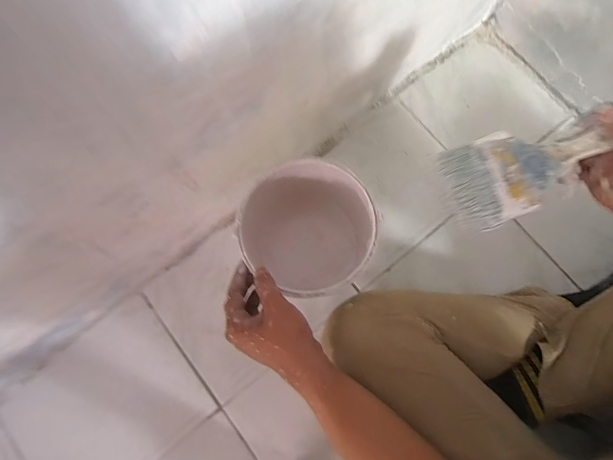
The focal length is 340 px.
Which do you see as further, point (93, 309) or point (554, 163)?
point (93, 309)

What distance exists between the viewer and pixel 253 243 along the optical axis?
1.887 ft

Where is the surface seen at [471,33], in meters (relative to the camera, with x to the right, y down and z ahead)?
(0.349, -0.415, 0.709)

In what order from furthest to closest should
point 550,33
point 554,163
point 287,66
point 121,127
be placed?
point 550,33, point 287,66, point 554,163, point 121,127

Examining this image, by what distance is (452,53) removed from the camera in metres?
0.702

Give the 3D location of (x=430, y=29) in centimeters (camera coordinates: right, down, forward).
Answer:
(21.1, -34.2, 57.3)

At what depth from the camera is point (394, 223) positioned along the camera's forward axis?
0.617m

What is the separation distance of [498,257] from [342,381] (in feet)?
1.351

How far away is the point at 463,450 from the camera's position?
0.374 m

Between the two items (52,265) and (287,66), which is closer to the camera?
(287,66)

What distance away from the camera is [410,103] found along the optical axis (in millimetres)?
673

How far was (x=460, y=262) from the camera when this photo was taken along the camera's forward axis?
0.618 m

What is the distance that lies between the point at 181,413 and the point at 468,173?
0.573 m

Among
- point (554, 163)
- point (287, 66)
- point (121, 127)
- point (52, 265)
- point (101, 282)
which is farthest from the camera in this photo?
point (101, 282)

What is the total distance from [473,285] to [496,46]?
497 mm

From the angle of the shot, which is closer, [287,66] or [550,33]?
[287,66]

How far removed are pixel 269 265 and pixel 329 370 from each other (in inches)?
9.85

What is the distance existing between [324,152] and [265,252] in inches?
9.09

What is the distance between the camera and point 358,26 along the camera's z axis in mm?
422

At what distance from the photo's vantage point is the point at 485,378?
454mm

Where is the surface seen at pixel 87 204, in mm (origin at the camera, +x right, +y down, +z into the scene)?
(-235, -27, 361)

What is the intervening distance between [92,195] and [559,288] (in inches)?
28.93

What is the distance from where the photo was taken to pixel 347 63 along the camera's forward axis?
0.476 m
